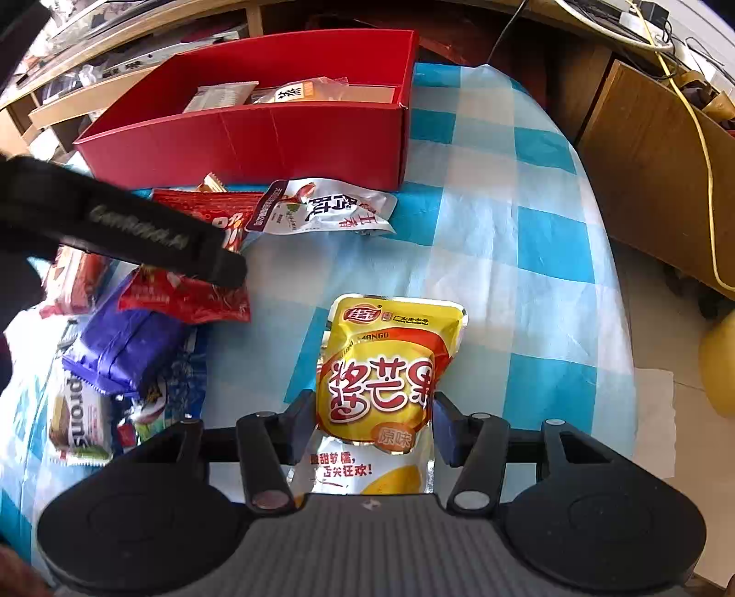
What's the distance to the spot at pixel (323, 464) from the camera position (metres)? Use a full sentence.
Along the camera's viewing axis, the spot at pixel (323, 464) is 0.125 meters out.

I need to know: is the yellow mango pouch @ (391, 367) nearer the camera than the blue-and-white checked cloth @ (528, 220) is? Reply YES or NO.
YES

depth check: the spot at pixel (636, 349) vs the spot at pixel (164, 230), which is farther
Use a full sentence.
Comparing the spot at pixel (164, 230) and the spot at pixel (636, 349), the more distant object is the spot at pixel (636, 349).

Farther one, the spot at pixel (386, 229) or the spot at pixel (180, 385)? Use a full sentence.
Measured from the camera, the farther of the spot at pixel (386, 229) and the spot at pixel (180, 385) is the spot at pixel (386, 229).

